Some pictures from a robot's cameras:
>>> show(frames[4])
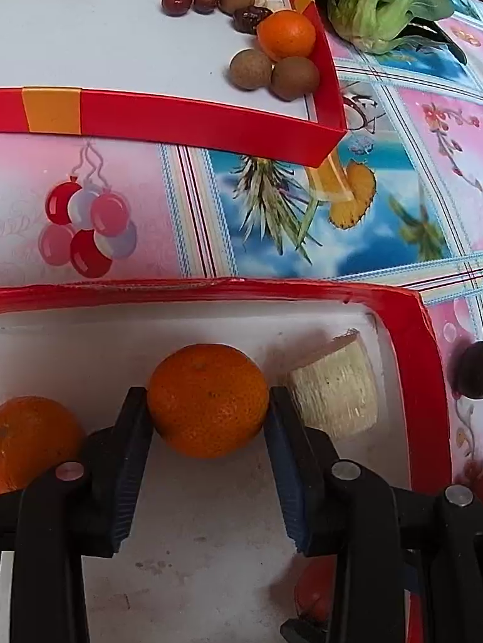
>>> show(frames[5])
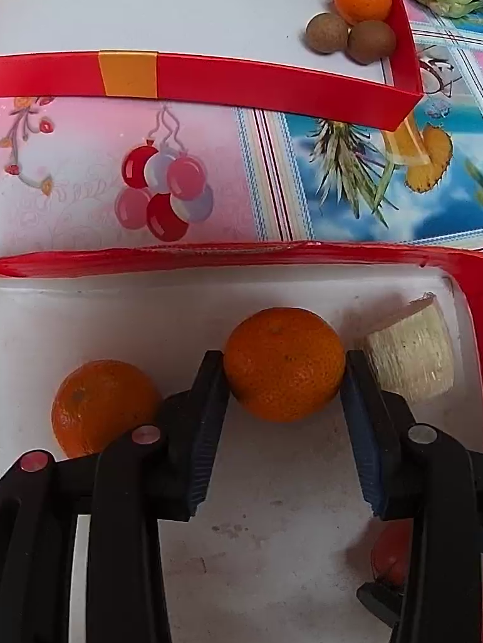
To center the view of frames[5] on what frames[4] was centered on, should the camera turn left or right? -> right
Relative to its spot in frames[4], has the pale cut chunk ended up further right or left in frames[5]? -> right
